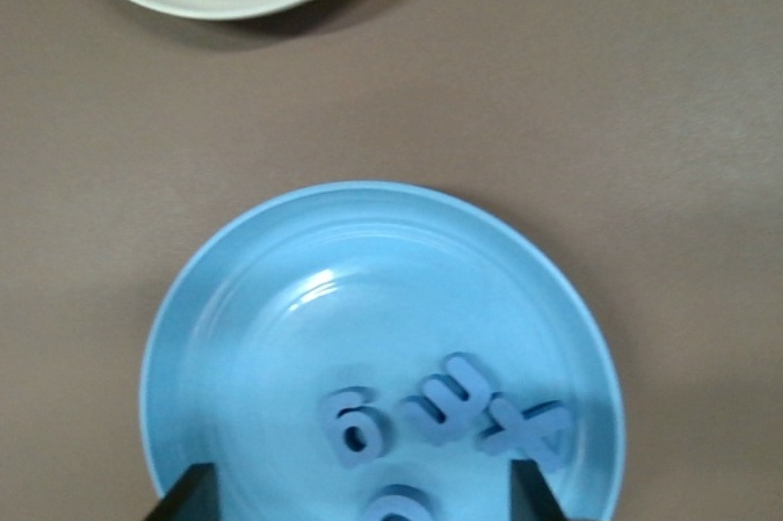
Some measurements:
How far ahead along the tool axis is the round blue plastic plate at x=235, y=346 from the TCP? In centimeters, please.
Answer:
Around 7.1 cm forward.
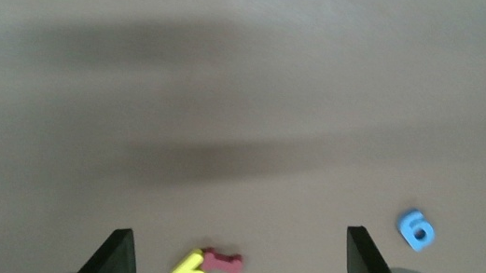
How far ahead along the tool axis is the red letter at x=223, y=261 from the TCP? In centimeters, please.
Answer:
Around 11.4 cm forward.
